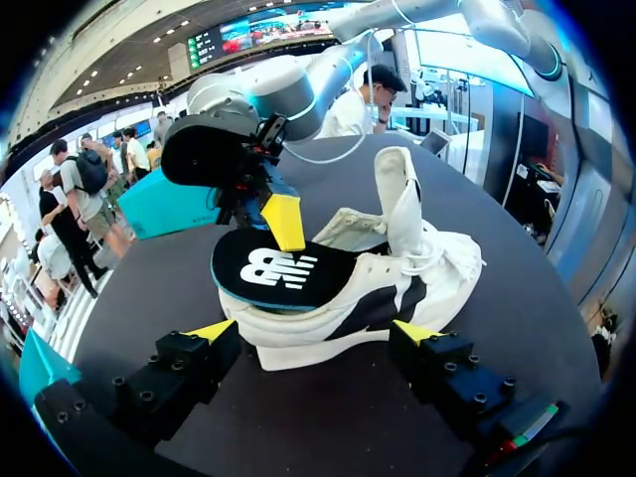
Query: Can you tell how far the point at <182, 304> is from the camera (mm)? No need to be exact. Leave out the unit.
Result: 263
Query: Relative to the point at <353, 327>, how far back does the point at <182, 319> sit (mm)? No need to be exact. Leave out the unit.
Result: 87
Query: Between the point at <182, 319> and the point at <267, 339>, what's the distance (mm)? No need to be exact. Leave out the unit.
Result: 179
